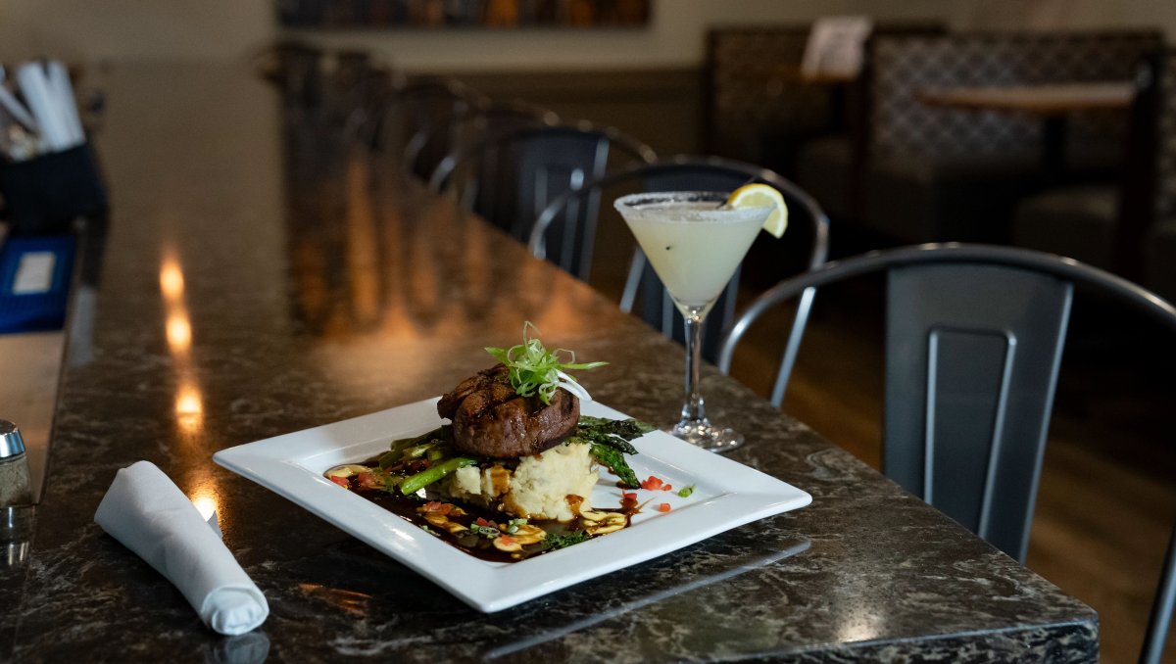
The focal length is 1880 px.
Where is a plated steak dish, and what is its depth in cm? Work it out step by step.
Pixel: (508, 462)
Opposite edges: (331, 481), (649, 429)
Size in pixels = sqrt((649 - 331)^2 + (481 - 429)^2) = 322 px
True size ≈ 19.7 cm
Depth = focal length * true size / size in pixels = 1880 * 19.7 / 322 = 115.0 cm
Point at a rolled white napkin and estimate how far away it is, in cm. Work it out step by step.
Pixel: (180, 547)
Opposite edges: (114, 476), (255, 627)
Size in pixels = sqrt((255 - 114)^2 + (627 - 476)^2) = 207 px
True size ≈ 12.0 cm
Depth = focal length * true size / size in pixels = 1880 * 12.0 / 207 = 109.0 cm
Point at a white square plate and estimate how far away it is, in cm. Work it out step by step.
Pixel: (537, 572)
Opposite edges: (213, 459), (801, 506)
Size in pixels = sqrt((801 - 213)^2 + (506 - 459)^2) = 590 px
True size ≈ 35.8 cm
Depth = focal length * true size / size in pixels = 1880 * 35.8 / 590 = 114.1 cm
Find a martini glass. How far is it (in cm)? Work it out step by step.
Pixel: (693, 276)
Opposite edges: (686, 192), (707, 448)
Size in pixels = sqrt((707 - 686)^2 + (448 - 192)^2) = 257 px
True size ≈ 18.7 cm
Depth = focal length * true size / size in pixels = 1880 * 18.7 / 257 = 136.8 cm
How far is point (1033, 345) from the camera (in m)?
1.599
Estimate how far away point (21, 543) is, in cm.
119.4
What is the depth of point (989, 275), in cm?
162.4
